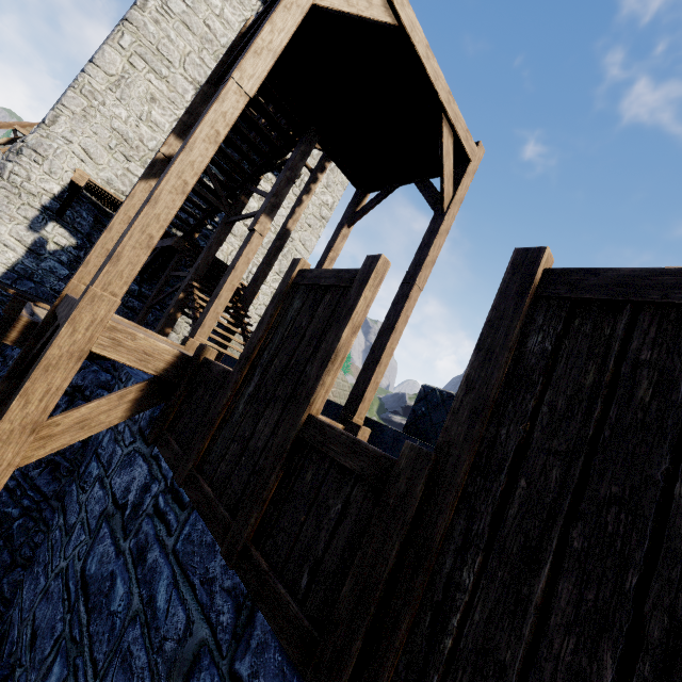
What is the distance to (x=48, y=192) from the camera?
383 inches

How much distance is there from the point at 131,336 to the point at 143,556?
1.93 metres

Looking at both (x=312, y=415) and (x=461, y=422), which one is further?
(x=312, y=415)

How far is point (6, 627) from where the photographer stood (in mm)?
3936

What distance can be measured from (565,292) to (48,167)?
13.3 meters

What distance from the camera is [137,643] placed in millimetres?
2365

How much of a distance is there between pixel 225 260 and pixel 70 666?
42.3ft

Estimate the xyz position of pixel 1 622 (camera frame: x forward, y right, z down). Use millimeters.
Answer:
(4102, -4082, 3390)

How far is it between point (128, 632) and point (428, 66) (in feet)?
25.1

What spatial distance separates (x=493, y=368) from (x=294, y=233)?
15410 mm

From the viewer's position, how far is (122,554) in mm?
3029

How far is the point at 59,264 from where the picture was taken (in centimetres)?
1027

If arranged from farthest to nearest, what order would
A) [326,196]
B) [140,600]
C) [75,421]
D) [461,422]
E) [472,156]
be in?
[326,196] > [472,156] > [75,421] > [140,600] > [461,422]

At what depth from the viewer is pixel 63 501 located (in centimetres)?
464

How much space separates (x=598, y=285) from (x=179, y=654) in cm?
304

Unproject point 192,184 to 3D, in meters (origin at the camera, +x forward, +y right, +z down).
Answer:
(3.46, -1.51, -1.58)

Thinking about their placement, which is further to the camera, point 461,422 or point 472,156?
point 472,156

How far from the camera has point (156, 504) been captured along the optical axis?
3.04 metres

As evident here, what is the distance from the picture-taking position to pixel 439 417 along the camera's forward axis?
5789 mm

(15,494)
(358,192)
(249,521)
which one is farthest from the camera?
(358,192)

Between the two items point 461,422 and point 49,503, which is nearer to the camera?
point 461,422

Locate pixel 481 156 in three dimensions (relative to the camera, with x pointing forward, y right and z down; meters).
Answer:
(6.71, 2.76, -3.64)

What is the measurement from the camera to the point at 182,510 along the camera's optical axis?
8.97ft
